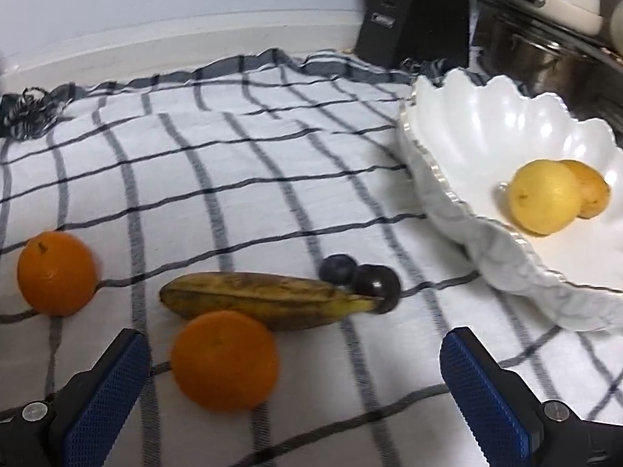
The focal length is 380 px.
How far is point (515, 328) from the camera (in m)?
0.19
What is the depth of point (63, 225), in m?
0.23
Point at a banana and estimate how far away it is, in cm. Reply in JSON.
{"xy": [283, 304], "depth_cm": 17.2}
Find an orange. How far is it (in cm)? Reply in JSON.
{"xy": [225, 357], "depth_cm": 14.0}
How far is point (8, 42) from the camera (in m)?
0.33
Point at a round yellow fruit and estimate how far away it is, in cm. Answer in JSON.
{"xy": [543, 190], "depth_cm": 22.2}
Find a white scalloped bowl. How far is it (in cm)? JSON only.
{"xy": [602, 254], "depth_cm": 23.9}
